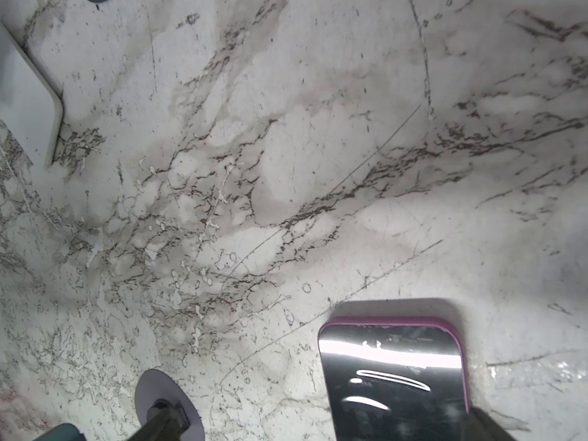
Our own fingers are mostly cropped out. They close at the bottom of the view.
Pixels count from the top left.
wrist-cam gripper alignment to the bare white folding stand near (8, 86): Left: 10.0 inches and up: 3.7 inches.
